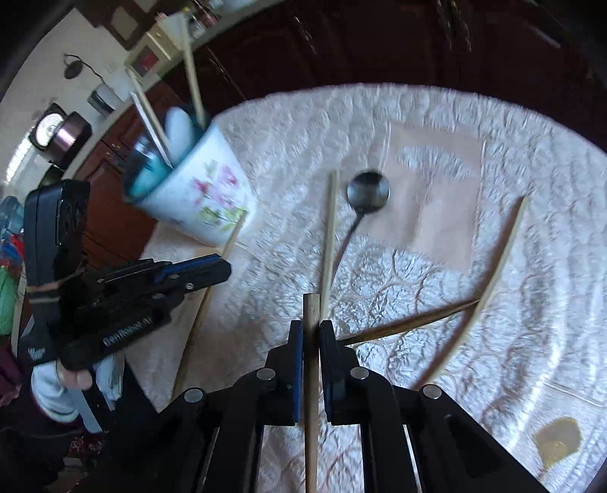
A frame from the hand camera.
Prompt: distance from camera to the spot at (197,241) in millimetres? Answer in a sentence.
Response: The depth is 278 mm.

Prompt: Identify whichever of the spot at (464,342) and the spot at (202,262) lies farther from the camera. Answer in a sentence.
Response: The spot at (202,262) is the farther one.

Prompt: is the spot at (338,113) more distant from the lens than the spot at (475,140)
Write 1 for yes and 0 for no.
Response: 1

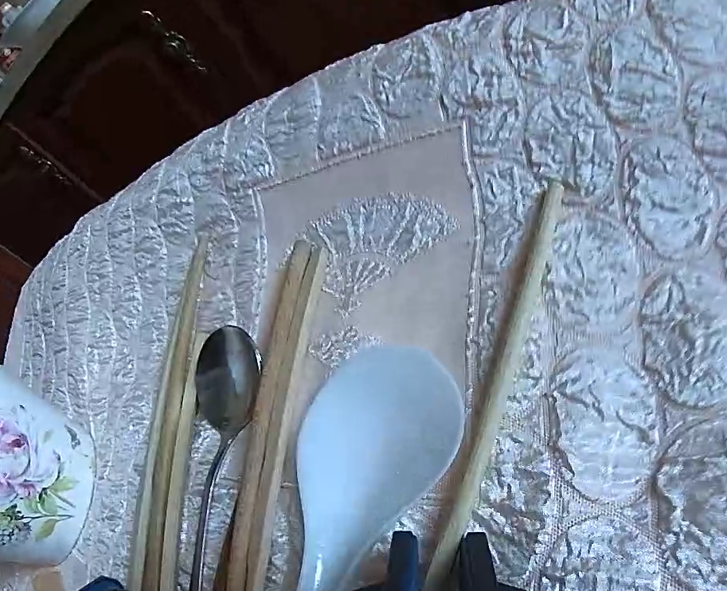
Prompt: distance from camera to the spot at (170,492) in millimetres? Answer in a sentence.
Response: The depth is 183 mm.

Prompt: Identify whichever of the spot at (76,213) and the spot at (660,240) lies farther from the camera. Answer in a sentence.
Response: The spot at (76,213) is the farther one.

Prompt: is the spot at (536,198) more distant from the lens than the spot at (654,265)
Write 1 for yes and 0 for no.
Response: 1

